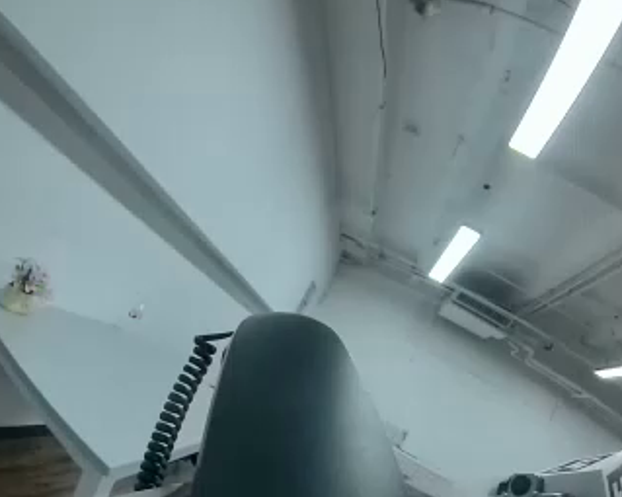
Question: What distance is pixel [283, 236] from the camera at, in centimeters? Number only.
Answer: 267.3

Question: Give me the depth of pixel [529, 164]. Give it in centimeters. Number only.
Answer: 229.5

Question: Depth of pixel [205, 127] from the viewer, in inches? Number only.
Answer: 55.3

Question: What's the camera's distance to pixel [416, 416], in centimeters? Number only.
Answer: 373.9

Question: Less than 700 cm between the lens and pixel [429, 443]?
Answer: yes

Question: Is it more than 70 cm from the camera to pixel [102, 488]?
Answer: no

